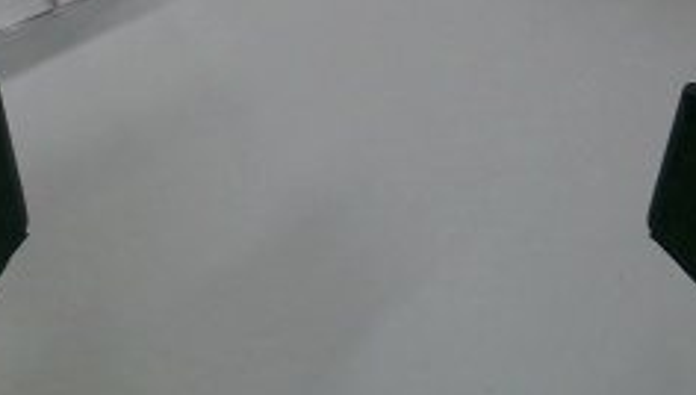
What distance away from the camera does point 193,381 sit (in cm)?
18.9

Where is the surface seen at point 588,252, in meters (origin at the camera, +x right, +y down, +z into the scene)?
(0.087, 0.019, 0.240)

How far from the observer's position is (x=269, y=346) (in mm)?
199

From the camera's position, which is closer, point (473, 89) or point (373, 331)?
point (373, 331)

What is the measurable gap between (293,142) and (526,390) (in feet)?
0.383

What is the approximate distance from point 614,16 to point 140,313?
0.262 metres

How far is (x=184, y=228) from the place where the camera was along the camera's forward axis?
21.5 cm

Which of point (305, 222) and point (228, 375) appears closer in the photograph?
point (228, 375)

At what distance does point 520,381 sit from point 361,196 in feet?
0.266

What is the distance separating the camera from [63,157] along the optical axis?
0.222 meters

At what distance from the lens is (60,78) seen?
0.788 ft

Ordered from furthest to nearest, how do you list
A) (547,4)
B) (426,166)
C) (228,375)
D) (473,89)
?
(547,4) → (473,89) → (426,166) → (228,375)

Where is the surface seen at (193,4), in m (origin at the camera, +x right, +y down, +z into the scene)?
(-0.069, -0.086, 0.275)

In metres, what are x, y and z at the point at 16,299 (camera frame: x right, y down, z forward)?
(-0.102, 0.031, 0.192)

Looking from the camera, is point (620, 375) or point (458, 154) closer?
point (620, 375)

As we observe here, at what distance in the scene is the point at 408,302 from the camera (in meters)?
0.216

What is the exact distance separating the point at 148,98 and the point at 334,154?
75mm

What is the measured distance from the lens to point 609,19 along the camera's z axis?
1.041 ft

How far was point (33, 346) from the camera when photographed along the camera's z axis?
0.608 ft

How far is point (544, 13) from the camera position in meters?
0.311

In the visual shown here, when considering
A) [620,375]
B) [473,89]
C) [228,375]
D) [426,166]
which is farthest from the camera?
[473,89]

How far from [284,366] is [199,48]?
0.138m

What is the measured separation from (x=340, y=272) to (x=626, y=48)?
0.187m
